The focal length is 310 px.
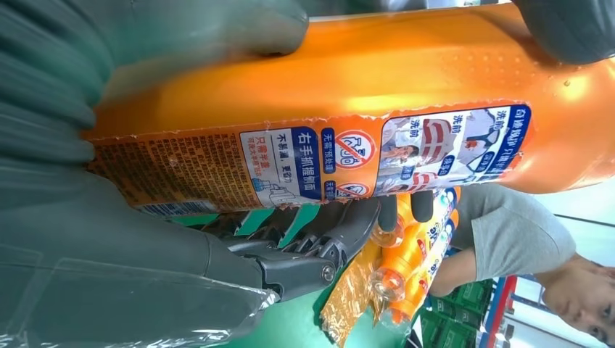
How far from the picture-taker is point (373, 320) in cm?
61.1

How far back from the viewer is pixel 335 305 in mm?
478

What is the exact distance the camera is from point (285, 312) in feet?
1.287

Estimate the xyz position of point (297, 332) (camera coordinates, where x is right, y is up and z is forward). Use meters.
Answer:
(-0.012, -0.210, 0.422)

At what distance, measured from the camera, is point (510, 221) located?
2.488 feet

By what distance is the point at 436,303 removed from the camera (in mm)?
2590

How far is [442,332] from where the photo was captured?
93.10 inches

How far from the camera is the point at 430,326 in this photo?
95.08 inches

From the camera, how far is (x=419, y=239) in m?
0.531

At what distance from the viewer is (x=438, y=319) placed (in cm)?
244.3
